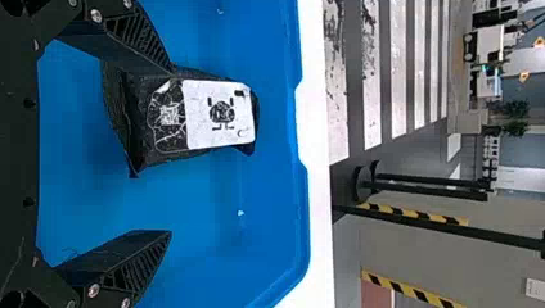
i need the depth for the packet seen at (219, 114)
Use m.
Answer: 0.24
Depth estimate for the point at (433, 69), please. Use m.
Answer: 4.41
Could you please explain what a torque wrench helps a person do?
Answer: A torque wrench helps a person tighten a bolt or nut to a specific torque.
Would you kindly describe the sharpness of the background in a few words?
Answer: Slightly blurry and low-resolution
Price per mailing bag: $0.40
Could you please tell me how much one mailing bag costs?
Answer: One mailing bag costs $0.40.
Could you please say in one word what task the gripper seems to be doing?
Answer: Picking
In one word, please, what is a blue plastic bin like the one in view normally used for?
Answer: Storage
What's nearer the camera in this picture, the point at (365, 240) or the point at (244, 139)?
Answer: point at (244, 139)
